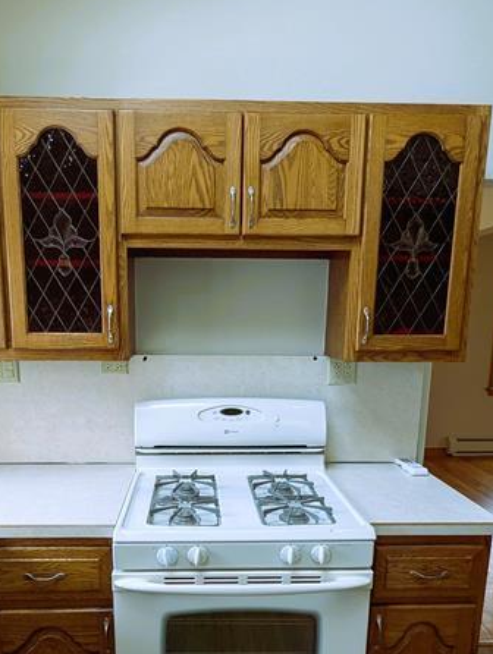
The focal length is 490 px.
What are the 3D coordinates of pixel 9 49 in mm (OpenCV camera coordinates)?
(-883, -1001, 1943)

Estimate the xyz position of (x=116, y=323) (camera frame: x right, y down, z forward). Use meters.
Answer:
(-0.45, 0.00, 1.69)

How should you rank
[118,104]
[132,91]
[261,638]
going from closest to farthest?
[261,638] < [118,104] < [132,91]

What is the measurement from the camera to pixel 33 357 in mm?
1663

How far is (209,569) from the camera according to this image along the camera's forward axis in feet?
4.37

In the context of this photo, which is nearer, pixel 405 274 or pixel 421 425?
pixel 405 274

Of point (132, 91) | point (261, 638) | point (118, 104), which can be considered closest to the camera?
point (261, 638)

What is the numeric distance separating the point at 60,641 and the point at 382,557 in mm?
1047

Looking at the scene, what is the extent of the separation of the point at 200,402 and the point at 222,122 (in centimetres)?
97

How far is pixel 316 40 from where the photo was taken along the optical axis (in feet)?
6.80

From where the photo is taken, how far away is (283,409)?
1979 millimetres

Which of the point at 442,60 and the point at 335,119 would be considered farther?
the point at 442,60

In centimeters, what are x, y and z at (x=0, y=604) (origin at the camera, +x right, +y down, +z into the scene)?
(-77, 87, 135)

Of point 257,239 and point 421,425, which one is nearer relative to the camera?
point 257,239

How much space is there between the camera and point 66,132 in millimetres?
1656

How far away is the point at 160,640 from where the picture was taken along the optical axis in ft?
4.38

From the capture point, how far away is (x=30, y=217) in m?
1.67

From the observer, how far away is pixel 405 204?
5.95ft

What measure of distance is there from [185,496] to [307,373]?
767mm

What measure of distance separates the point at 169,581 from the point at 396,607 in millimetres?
732

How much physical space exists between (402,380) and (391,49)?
1.26m

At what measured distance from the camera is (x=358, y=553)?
1.40 m

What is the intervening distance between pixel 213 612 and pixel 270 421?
0.78 metres
